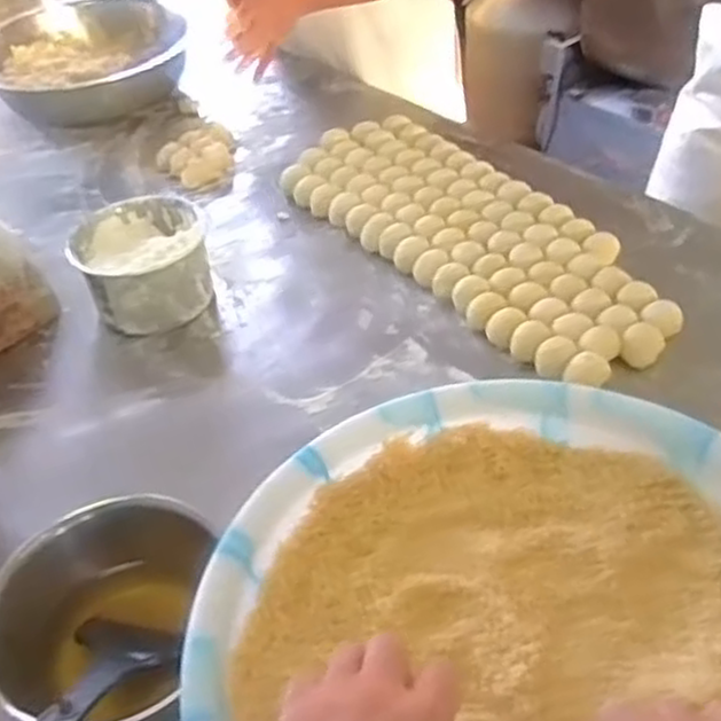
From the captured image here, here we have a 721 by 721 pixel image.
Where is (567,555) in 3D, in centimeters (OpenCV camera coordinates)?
(13.9, 13.1, 56.5)

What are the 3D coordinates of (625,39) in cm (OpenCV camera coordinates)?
(66.1, -80.2, 208.3)

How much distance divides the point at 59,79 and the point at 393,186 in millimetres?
589

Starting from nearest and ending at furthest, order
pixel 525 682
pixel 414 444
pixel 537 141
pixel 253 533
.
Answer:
pixel 525 682 < pixel 253 533 < pixel 414 444 < pixel 537 141

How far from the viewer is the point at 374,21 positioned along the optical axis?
50.84 inches

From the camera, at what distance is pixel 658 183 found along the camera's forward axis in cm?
201.4

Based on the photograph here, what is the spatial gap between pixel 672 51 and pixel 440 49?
0.964 meters

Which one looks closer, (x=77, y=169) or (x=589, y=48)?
(x=77, y=169)

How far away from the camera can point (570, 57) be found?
224.0 centimetres

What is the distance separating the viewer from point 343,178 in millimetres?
1062

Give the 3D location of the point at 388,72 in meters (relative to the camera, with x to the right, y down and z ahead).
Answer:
(0.044, -0.464, 1.338)

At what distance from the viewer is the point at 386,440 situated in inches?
24.57

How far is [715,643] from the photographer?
521 millimetres

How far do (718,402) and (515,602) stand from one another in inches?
14.94

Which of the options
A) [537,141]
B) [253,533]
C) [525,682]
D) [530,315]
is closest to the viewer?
[525,682]

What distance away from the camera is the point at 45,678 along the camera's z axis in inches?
24.41

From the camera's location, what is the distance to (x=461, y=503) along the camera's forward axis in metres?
0.612

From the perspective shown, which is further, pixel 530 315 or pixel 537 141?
pixel 537 141

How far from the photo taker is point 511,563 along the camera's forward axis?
0.565 metres

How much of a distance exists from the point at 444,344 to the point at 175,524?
1.144ft

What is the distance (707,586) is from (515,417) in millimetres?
174

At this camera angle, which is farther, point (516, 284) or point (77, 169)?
point (77, 169)

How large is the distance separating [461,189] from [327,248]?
0.181 meters
